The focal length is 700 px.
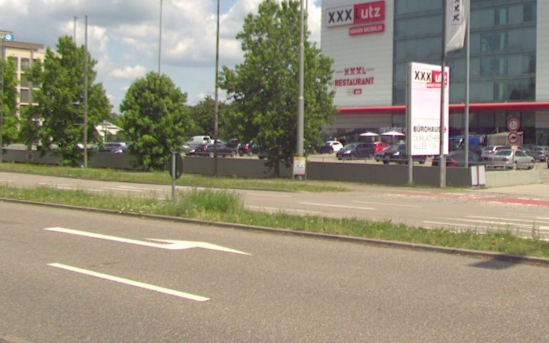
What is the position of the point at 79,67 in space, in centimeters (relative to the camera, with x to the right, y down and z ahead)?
(-1579, -834, 5913)

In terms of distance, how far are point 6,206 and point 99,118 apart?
134ft

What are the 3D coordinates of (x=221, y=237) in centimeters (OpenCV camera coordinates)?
(-79, 97, 1091)

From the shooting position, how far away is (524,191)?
29658 mm

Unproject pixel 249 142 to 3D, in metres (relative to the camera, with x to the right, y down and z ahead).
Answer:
(-1.40, -1.63, 40.31)

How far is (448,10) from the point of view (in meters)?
30.1

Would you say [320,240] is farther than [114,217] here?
No

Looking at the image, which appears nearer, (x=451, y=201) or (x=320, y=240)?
(x=320, y=240)

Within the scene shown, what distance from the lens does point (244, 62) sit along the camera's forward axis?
40.3m

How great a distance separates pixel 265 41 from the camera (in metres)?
39.7

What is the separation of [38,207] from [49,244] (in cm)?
677

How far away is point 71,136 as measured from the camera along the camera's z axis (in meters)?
58.3

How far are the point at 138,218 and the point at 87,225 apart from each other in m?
1.07

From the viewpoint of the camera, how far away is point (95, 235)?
38.8 ft

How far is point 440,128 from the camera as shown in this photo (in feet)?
99.7

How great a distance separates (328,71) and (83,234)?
2872 centimetres

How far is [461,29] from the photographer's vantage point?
2943cm

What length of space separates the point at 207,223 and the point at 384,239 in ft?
12.5

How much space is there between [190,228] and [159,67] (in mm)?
49062

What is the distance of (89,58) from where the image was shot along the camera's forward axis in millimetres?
59241

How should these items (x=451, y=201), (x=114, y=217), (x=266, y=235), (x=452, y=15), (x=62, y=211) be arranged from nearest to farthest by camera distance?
1. (x=266, y=235)
2. (x=114, y=217)
3. (x=62, y=211)
4. (x=451, y=201)
5. (x=452, y=15)

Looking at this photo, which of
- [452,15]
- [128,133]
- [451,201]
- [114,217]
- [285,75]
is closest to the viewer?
[114,217]

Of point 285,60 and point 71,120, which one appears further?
point 71,120
